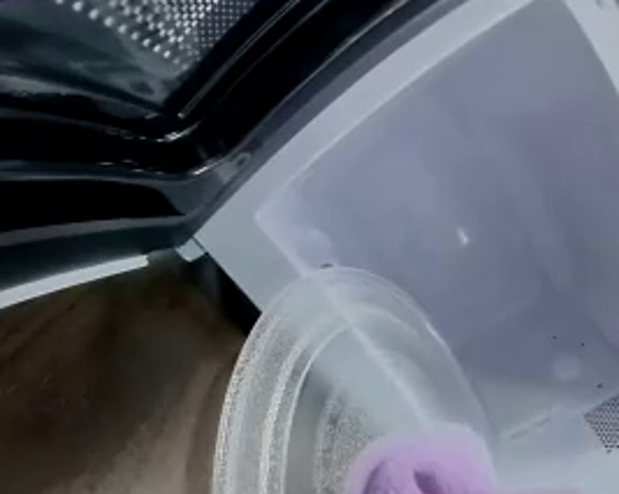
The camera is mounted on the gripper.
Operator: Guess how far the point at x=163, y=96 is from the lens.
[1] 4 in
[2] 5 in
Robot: [1] 4 in
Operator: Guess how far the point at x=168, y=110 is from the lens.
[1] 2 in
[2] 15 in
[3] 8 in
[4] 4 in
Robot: [4] 4 in
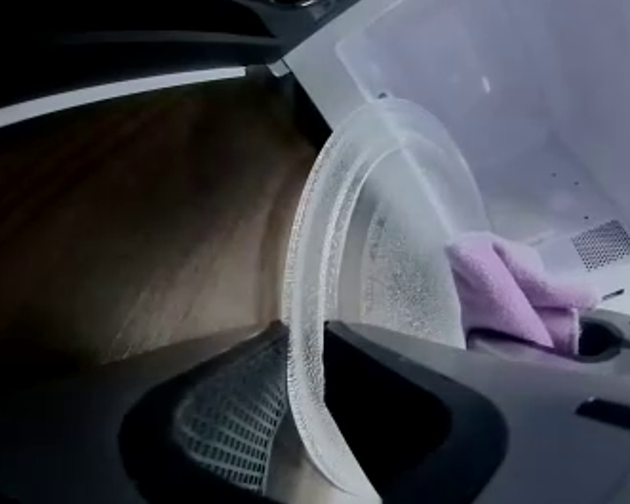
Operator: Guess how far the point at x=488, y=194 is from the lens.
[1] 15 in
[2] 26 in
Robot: [1] 15 in
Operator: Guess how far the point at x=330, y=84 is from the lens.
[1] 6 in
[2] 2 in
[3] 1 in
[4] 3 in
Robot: [1] 6 in
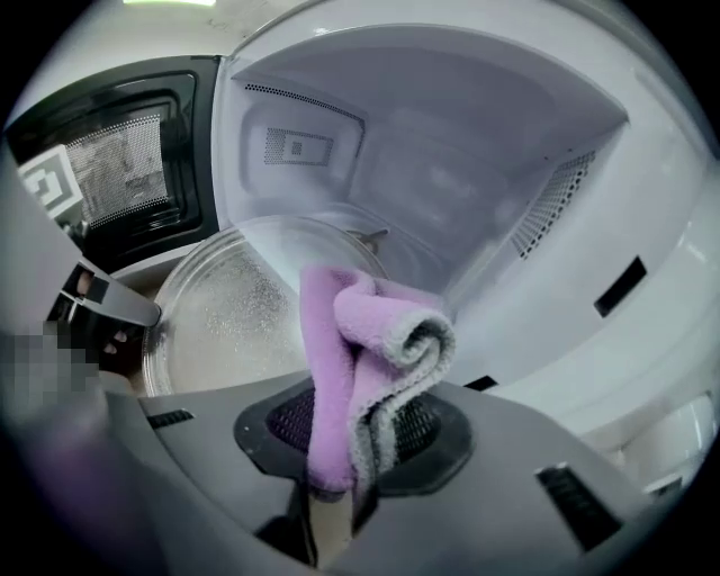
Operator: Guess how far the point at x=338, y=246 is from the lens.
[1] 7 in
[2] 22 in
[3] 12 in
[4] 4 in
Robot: [1] 7 in
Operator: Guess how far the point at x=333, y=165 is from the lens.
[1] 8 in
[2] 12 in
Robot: [2] 12 in
